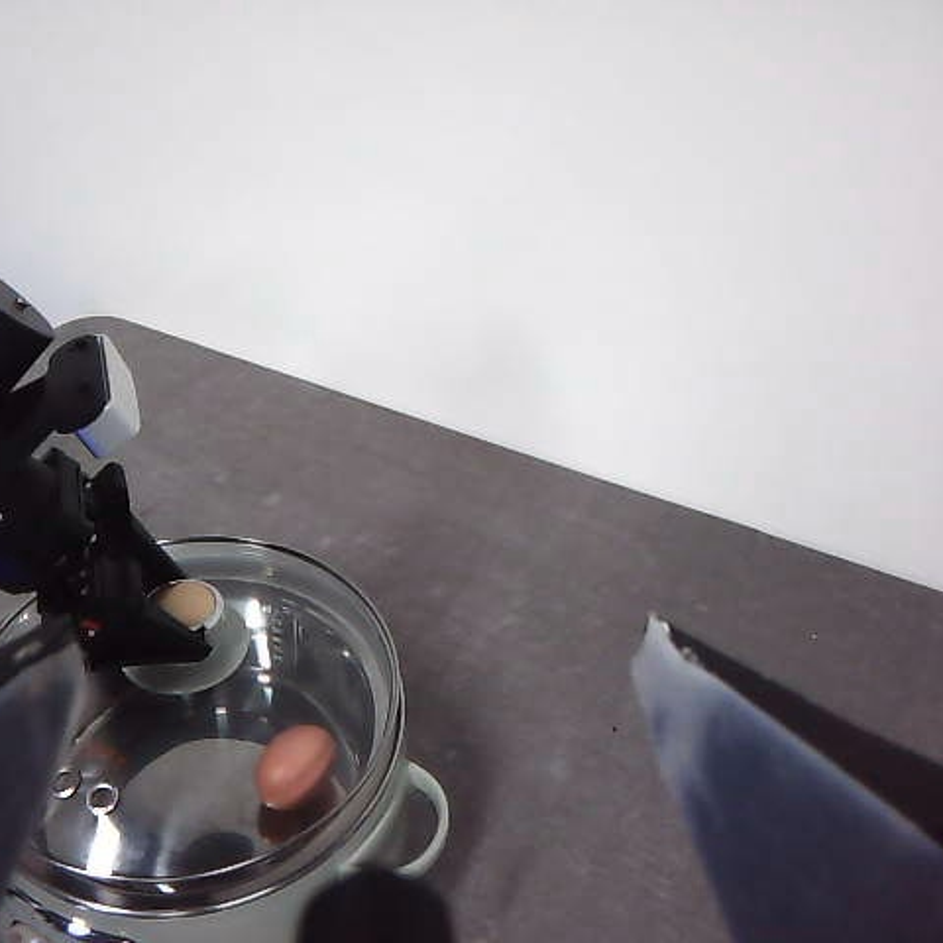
I want to know how far the egg @ [295, 767] is from the camera. Answer: Its depth is about 0.512 meters.
Sideways move to line up with the egg @ [295, 767], please. Answer: Around 0.037 meters left.
in gripper-cam coordinates, is the egg @ [295, 767] an up move or a down move? Answer: Shift down.
